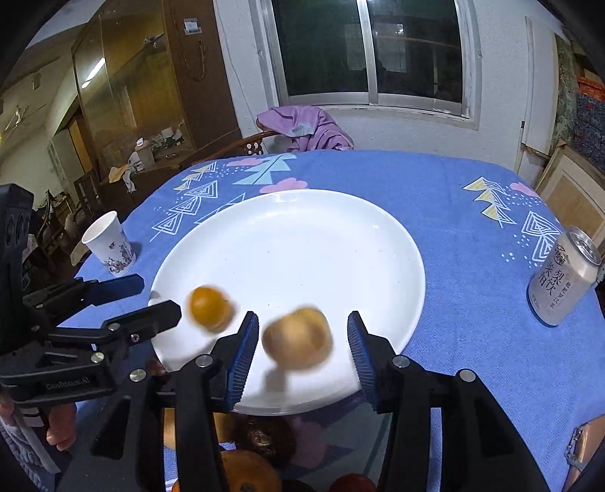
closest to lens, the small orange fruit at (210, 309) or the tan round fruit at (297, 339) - The tan round fruit.
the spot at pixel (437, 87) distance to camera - 844 mm.
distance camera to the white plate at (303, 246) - 253 mm.
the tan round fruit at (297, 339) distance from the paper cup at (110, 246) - 299 mm.
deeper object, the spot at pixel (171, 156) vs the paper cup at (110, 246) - The spot at pixel (171, 156).
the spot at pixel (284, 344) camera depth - 137 mm.
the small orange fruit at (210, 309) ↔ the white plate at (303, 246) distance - 122 mm.
